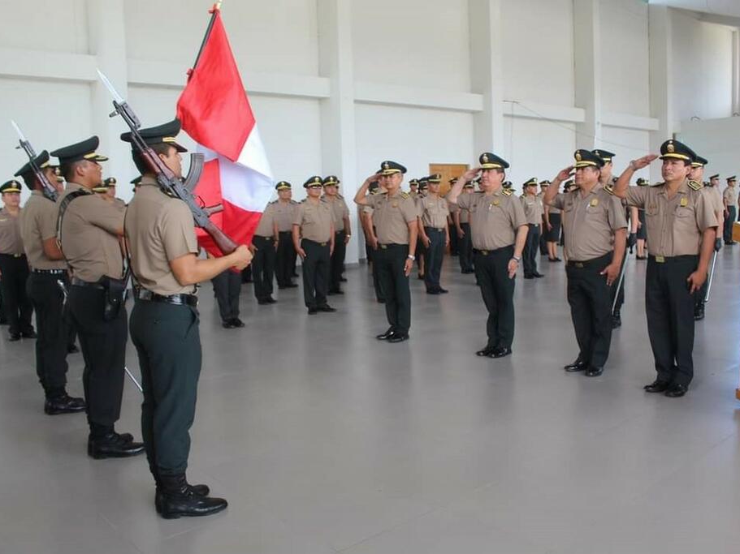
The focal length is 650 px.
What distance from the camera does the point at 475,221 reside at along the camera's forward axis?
17.4 feet

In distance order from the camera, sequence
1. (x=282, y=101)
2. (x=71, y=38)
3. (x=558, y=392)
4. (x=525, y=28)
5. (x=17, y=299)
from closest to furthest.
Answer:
1. (x=558, y=392)
2. (x=17, y=299)
3. (x=71, y=38)
4. (x=282, y=101)
5. (x=525, y=28)

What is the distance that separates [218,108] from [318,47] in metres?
10.1

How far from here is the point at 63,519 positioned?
8.98ft

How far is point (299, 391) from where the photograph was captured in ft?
14.6

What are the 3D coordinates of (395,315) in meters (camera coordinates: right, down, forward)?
(0.23, 0.36, 6.04)

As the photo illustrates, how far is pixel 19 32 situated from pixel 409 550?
9.72m

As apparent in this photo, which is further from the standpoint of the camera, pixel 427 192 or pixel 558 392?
pixel 427 192

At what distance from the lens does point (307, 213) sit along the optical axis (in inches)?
306

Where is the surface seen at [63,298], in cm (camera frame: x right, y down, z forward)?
(-191, 13, 412)

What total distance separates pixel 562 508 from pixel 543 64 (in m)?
15.8

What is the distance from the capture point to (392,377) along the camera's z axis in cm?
472

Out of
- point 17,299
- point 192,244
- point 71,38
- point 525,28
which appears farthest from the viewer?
point 525,28

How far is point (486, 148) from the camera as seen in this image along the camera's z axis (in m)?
15.0

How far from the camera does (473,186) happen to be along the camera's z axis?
11.6 meters

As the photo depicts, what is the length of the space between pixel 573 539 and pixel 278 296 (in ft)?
23.5

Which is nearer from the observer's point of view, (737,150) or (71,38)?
(71,38)

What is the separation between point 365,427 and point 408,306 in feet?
7.96

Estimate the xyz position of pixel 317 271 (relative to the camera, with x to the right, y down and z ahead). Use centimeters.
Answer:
(-63, -7, 780)

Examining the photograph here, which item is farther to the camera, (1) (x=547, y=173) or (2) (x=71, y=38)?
(1) (x=547, y=173)

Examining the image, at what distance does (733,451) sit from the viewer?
3.15 meters

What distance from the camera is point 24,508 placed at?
2.85m

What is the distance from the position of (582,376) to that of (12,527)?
352cm
